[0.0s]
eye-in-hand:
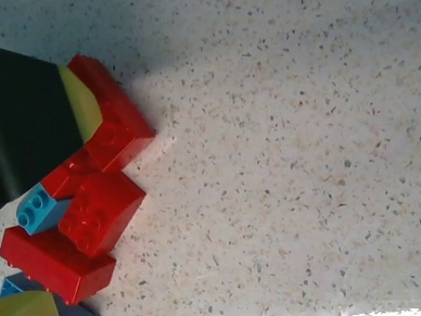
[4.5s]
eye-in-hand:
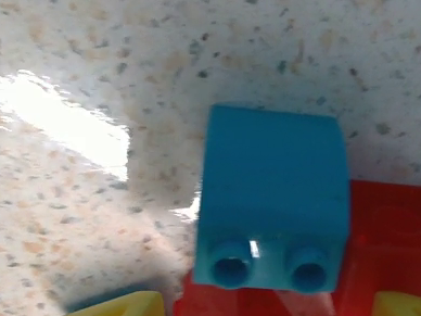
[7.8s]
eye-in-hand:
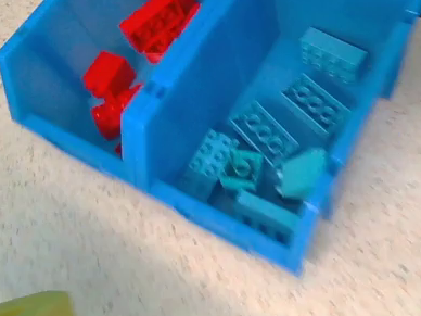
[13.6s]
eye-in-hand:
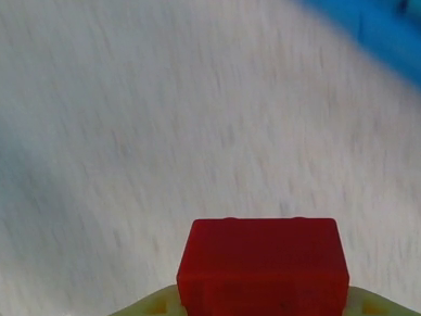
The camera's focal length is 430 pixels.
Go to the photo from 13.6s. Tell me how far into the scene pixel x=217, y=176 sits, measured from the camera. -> 29.5 cm
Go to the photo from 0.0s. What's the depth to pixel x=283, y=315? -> 23.3 cm
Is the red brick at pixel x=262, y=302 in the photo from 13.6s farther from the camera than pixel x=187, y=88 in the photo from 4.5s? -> no
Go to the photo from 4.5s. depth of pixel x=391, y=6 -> 9.3 cm
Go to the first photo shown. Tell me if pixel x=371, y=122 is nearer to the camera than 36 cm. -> yes
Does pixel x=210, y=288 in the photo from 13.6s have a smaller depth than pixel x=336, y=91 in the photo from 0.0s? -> yes
